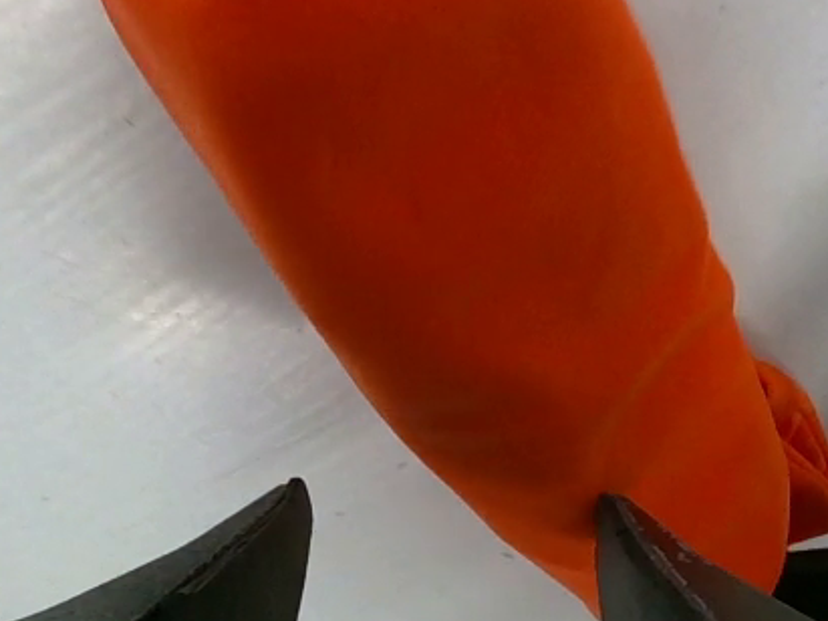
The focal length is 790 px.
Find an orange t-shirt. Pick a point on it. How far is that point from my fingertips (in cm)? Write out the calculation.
Where the fingertips would meet: at (451, 508), depth ≈ 14.9 cm
Orange t-shirt: at (486, 269), depth ≈ 13.8 cm
Ahead = object depth − fingertip depth = 13.8 − 14.9 = -1.1 cm
Right of the fingertips ≈ 0.7 cm
Down from the fingertips ≈ -4.3 cm
Distance = √(ahead² + right² + down²) = √((-1.1)² + 0.7² + (-4.3)²) = 4.5 cm
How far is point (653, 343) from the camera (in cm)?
15.8
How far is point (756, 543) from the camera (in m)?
0.189
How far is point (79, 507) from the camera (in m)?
0.192
